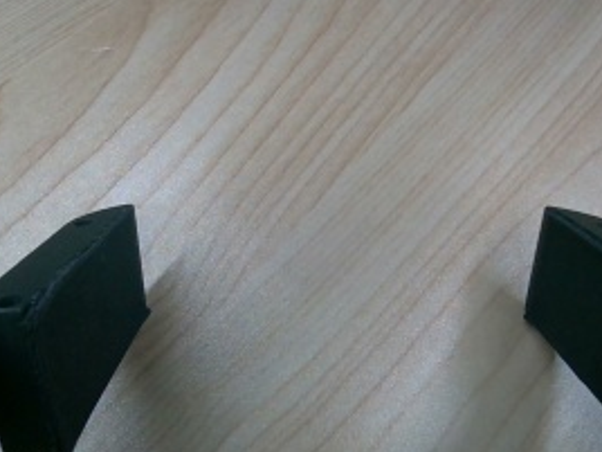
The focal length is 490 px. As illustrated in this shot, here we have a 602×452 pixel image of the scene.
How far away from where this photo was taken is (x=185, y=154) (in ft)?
0.39

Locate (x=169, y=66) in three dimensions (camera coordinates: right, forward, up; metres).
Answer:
(-0.035, 0.131, 0.043)

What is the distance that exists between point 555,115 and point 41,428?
5.10 inches

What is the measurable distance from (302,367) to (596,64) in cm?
11.4

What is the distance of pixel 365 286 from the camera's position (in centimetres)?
10.5

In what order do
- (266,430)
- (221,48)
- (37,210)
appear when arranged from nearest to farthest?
1. (266,430)
2. (37,210)
3. (221,48)

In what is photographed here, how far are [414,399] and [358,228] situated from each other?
3.8 cm

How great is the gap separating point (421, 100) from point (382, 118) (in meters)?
0.01

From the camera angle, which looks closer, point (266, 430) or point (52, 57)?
point (266, 430)

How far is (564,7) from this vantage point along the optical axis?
5.60 inches

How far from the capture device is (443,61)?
132 mm

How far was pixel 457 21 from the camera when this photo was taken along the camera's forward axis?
0.14 metres

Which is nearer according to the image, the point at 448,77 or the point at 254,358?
the point at 254,358

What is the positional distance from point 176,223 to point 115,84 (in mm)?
46

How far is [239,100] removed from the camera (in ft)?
0.41

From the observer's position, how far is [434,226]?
0.11m

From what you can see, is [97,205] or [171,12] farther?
[171,12]

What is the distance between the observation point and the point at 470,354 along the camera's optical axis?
9.9 centimetres

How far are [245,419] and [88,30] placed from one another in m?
0.11

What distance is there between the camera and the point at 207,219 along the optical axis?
111 mm

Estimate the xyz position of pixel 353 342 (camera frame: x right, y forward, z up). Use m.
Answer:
(0.011, 0.099, -0.024)

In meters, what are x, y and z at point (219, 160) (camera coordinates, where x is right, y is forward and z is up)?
(-0.020, 0.118, 0.016)

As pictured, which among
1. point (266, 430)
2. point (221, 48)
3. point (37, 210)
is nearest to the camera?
point (266, 430)
